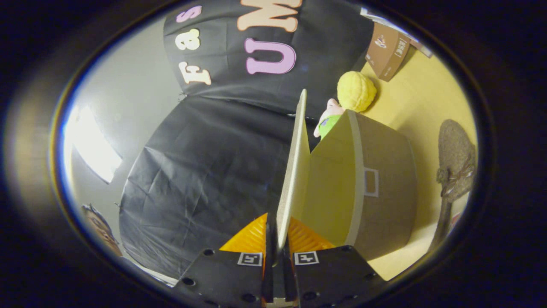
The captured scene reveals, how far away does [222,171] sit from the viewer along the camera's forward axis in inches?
30.52

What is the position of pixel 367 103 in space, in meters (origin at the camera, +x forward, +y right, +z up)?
(0.338, 0.282, 0.201)

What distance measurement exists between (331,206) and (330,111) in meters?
0.425

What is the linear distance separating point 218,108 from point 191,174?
2.154 feet

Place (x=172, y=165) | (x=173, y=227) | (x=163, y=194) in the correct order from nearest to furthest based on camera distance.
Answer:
1. (x=173, y=227)
2. (x=163, y=194)
3. (x=172, y=165)

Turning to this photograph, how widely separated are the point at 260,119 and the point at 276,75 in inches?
14.92

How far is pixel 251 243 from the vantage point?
7.9 cm

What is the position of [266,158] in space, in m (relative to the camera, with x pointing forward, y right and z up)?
(0.836, -0.062, 0.010)

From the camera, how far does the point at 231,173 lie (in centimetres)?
77.5

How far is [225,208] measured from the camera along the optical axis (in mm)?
674

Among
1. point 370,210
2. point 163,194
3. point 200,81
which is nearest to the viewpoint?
point 370,210

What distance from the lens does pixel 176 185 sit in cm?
70.2

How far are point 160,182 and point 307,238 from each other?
3.350 ft

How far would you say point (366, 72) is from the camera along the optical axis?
360 millimetres

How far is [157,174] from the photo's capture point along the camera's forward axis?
717mm

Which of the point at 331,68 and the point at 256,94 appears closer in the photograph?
the point at 331,68

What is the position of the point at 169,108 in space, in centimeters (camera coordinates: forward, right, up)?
(110.5, -118.2, 64.4)

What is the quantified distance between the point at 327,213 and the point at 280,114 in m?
0.883

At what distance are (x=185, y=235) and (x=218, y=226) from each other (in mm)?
233

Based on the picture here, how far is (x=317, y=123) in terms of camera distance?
1003mm

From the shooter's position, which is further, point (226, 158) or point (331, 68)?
point (226, 158)

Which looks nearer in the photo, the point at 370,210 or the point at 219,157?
the point at 370,210

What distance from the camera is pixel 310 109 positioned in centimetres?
95.4
